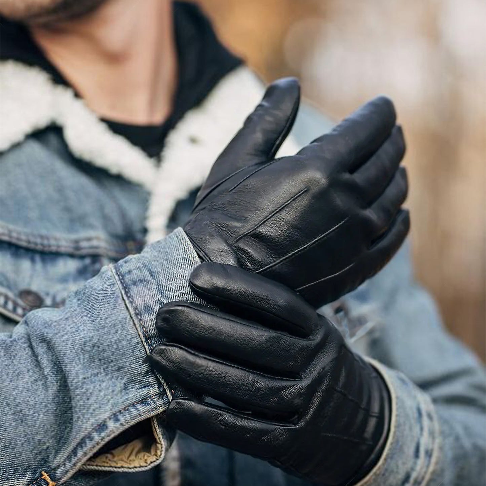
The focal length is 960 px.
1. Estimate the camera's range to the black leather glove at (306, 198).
0.547 m
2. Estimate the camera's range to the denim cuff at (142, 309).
0.525 m
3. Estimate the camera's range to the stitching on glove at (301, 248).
0.545 m
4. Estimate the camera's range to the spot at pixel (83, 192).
0.687 m
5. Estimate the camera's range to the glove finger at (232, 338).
0.511 m
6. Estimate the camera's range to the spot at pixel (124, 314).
0.525 m
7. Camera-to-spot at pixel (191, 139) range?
0.744 m
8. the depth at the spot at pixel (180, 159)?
0.726 m
